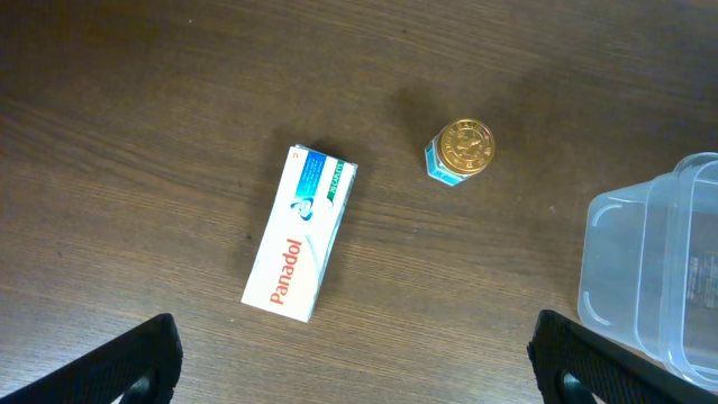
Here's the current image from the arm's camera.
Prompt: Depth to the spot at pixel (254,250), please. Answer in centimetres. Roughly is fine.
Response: 29

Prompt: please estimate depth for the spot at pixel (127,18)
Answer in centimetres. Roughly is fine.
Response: 31

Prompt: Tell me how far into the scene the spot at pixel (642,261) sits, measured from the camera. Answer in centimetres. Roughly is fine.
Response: 22

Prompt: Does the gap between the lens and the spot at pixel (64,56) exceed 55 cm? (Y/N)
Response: N

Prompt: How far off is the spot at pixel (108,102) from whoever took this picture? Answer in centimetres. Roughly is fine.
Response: 30

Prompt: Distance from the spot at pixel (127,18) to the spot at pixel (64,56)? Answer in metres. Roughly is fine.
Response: 0.06

